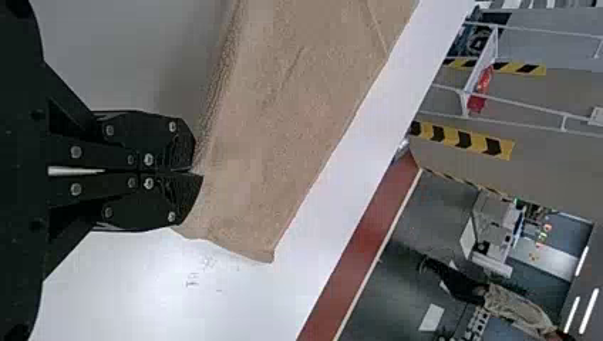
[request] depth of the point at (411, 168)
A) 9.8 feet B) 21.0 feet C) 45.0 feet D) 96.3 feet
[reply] A) 9.8 feet
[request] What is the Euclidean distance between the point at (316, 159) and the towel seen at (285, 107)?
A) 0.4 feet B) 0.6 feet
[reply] A) 0.4 feet
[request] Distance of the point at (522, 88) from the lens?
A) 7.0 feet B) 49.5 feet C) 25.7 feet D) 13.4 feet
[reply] A) 7.0 feet
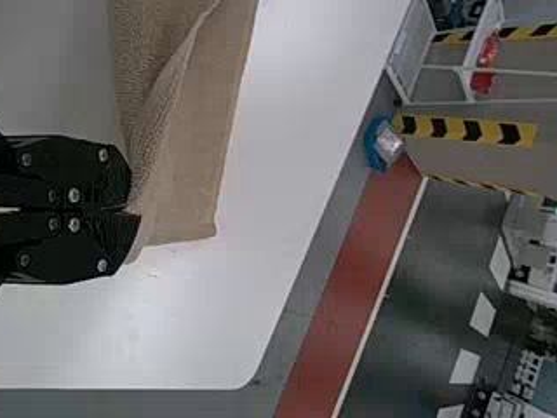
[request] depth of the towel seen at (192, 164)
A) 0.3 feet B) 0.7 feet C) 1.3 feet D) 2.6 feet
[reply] C) 1.3 feet
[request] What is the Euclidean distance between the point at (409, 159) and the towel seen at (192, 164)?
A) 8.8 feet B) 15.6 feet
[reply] A) 8.8 feet
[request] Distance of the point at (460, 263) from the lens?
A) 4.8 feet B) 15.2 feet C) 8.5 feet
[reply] B) 15.2 feet
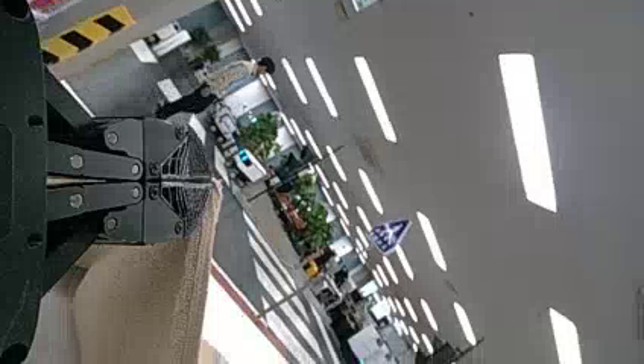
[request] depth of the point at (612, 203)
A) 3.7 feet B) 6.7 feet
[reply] B) 6.7 feet
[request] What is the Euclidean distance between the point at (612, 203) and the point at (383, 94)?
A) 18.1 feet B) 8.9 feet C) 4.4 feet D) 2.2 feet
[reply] B) 8.9 feet
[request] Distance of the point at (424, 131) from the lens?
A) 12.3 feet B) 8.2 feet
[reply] A) 12.3 feet
